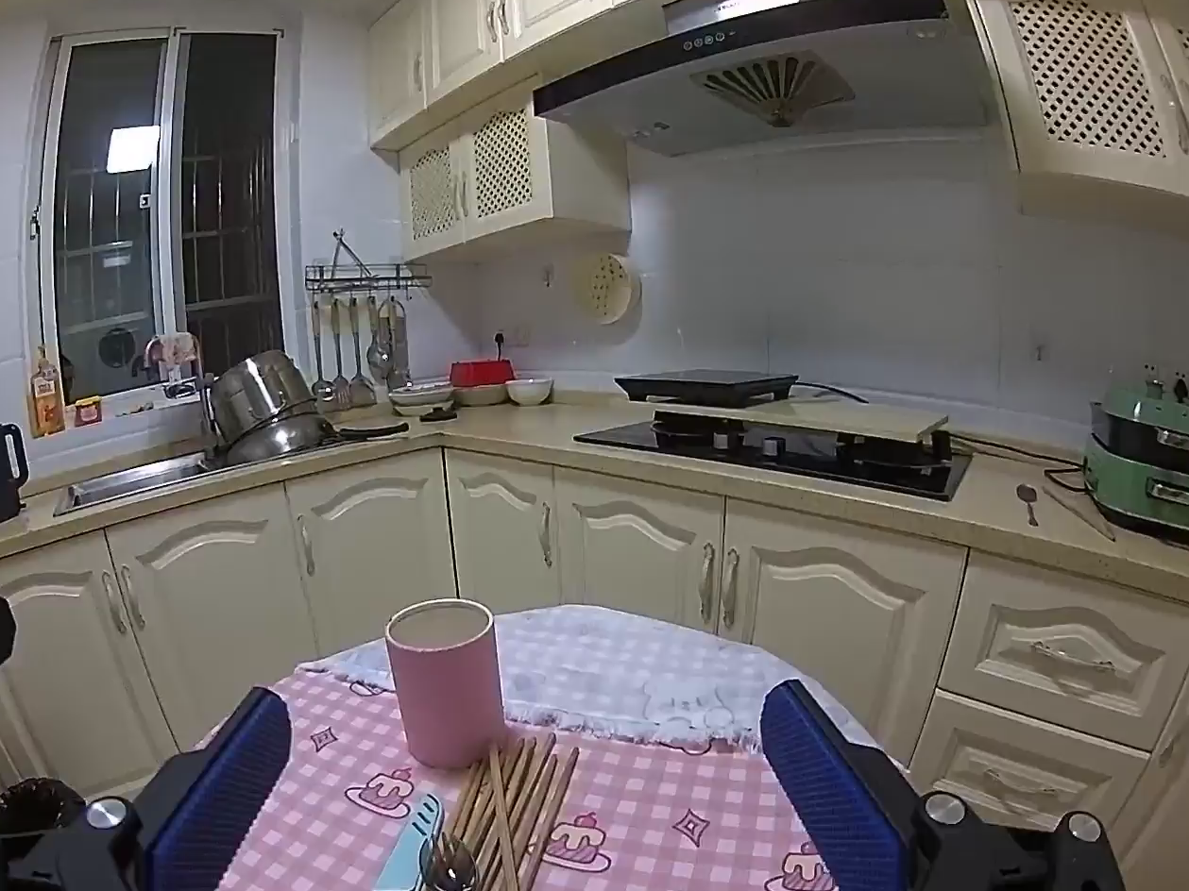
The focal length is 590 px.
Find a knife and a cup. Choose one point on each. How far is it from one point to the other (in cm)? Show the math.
Knife: pixel (398, 882), depth ≈ 30.5 cm
Cup: pixel (445, 664), depth ≈ 39.0 cm
Gap in the image plane ≈ 12.7 cm
Depth gap = 39.0 - 30.5 = 8.5 cm
Straight-line distance = √(gap in the image plane² + depth gap²) = √(12.7² + 8.5²) = 15.3 cm
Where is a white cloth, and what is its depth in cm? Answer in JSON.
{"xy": [607, 673], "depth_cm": 52.7}
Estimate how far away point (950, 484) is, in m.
0.753
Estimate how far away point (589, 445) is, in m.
1.161
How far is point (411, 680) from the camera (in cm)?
39.8
